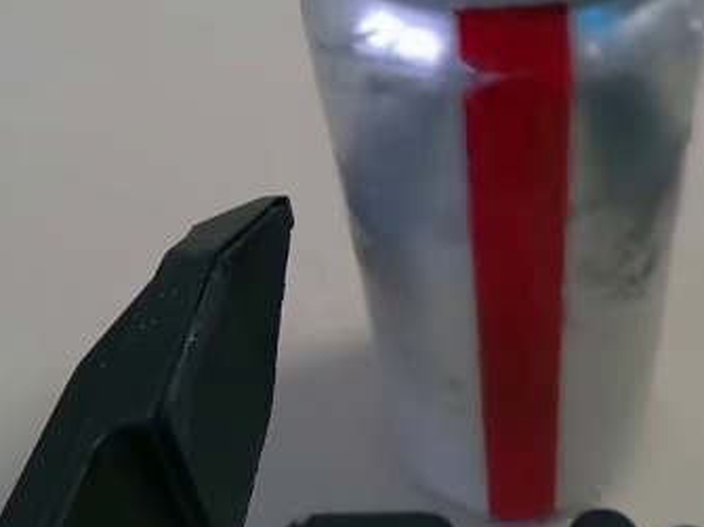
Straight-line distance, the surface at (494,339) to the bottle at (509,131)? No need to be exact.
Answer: It comes to 4 cm.
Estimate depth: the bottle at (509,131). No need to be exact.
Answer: 9 cm from the camera.
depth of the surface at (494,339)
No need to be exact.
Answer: It's roughly 11 cm from the lens.
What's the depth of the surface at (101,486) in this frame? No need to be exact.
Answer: The surface at (101,486) sits about 8 cm away.
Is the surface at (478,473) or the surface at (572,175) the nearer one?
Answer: The surface at (572,175), it seems.
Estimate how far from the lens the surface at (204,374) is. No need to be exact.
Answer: About 9 cm from the camera.
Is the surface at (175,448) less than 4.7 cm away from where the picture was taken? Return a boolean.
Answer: false
